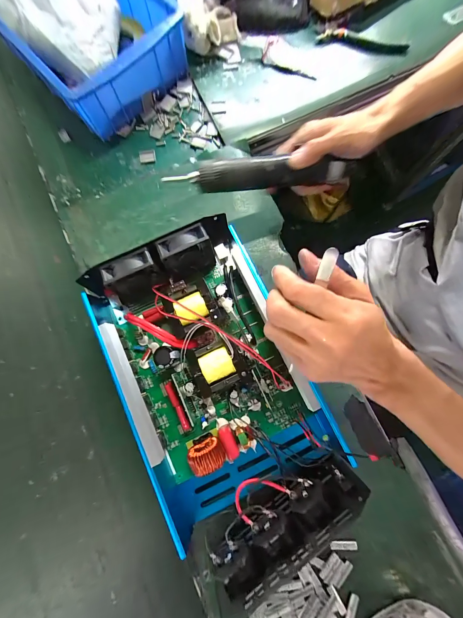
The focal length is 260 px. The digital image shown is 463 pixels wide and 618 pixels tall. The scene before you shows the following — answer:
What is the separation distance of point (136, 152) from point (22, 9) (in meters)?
0.198

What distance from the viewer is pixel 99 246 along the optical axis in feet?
1.254

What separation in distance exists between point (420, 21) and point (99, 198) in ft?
1.851

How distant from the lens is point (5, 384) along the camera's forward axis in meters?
0.364

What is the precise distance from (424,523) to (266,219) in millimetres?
438

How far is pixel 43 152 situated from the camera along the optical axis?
413mm

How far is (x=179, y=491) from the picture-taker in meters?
0.299

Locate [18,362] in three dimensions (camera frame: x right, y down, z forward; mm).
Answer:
(-303, 75, 368)

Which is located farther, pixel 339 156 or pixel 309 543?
pixel 339 156

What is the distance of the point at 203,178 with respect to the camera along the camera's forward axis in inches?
11.56

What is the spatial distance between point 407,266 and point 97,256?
482 mm

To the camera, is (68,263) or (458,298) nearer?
(458,298)

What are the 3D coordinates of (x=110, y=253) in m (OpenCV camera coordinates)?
(-0.178, -0.082, 0.381)

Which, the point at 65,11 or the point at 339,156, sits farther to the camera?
the point at 65,11

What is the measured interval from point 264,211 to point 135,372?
0.286m

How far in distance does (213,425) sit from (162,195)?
0.334m

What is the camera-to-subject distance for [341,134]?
0.279 meters

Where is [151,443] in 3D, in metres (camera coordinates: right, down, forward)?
(-0.086, 0.144, 0.278)

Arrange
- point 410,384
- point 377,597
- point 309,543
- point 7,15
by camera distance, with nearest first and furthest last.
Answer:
point 410,384
point 309,543
point 377,597
point 7,15

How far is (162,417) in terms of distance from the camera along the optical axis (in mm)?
315

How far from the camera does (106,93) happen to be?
13.86 inches

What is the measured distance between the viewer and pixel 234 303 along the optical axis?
0.309 metres

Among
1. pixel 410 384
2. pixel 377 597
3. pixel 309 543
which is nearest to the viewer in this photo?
pixel 410 384
